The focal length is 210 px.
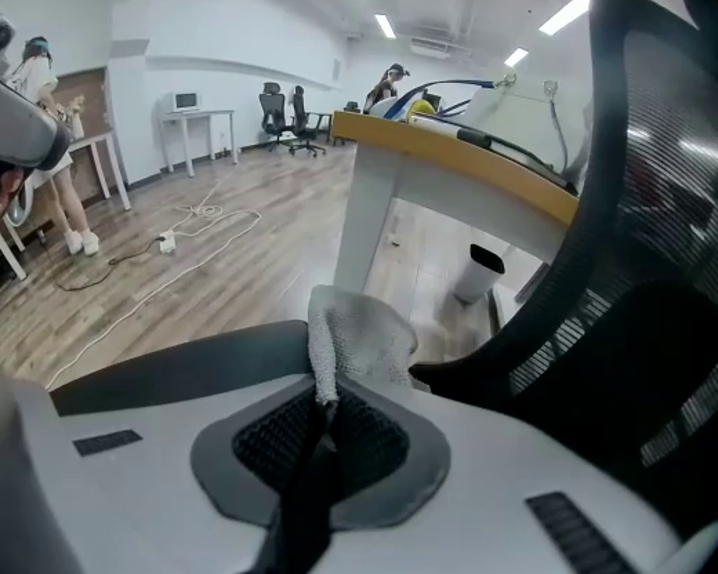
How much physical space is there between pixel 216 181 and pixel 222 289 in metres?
1.68

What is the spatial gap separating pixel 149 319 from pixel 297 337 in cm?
101.7

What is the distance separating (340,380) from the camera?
9.6cm

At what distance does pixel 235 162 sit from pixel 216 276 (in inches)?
93.70

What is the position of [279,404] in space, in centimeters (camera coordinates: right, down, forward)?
(-3.0, 4.8, 7.3)

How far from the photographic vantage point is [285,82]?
261.3 cm

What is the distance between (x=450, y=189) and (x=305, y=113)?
12.578ft

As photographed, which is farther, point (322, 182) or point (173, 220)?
point (322, 182)

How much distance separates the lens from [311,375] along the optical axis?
0.10 m

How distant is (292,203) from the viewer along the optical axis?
65.37 inches

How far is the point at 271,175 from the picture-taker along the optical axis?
208.3 centimetres

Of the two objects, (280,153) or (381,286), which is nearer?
(381,286)

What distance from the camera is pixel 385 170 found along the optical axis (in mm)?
191

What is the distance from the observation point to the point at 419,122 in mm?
236

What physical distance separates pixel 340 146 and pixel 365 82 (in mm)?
1850

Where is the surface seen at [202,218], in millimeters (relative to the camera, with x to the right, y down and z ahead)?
(-1164, -505, 1240)

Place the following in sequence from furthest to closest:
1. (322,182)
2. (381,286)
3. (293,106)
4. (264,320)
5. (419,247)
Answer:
(293,106)
(322,182)
(419,247)
(381,286)
(264,320)

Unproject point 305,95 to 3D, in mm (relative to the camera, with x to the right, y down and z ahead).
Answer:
(-986, -3975, 3223)

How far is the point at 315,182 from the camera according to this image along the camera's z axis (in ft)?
7.01

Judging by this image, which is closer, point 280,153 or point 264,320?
point 264,320

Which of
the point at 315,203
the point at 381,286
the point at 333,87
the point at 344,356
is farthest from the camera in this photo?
the point at 333,87

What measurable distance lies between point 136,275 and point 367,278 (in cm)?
130.5

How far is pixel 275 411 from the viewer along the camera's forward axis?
0.233 feet
